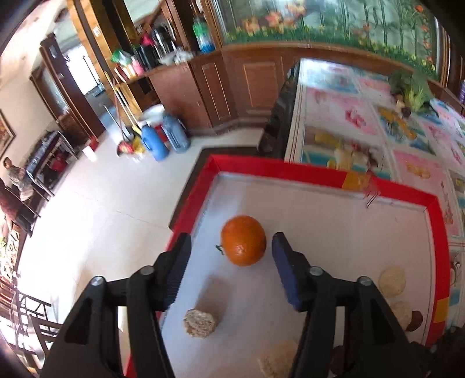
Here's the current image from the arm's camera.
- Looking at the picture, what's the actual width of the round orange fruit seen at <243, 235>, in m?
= 0.030
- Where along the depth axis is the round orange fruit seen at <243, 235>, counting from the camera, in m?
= 0.109
